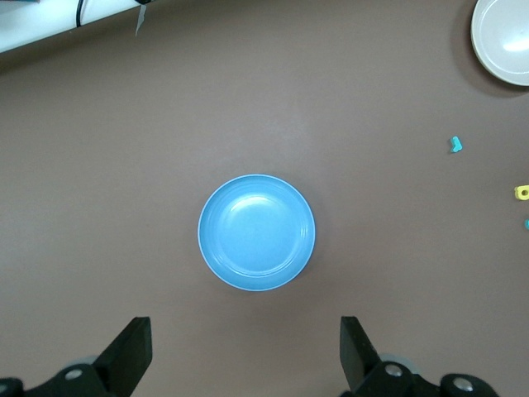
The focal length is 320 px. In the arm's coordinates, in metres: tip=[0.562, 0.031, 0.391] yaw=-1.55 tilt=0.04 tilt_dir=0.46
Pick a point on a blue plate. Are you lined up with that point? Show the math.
Blue plate: pixel (256, 232)
Where the gripper would land: (265, 225)
Error right in the image ≈ -0.015 m
Error up in the image ≈ -0.012 m
Image right, in the arm's axes = (cos(yaw), sin(yaw)) = (cos(-1.55), sin(-1.55)) = (0.021, -1.000)
Image up, in the arm's axes = (-sin(yaw), cos(yaw)) = (1.000, 0.021)
Move = error right * image right + error up * image up = -0.015 * (0.021, -1.000) + (-0.012) * (1.000, 0.021) = (-0.012, 0.015) m
Target = tip + move = (0.562, 0.031) + (-0.012, 0.015) = (0.550, 0.046) m
Distance to move = sqrt((-0.012)^2 + 0.015^2) = 0.019 m
Lined up (within 0.02 m)? 0.019 < 0.02, so yes
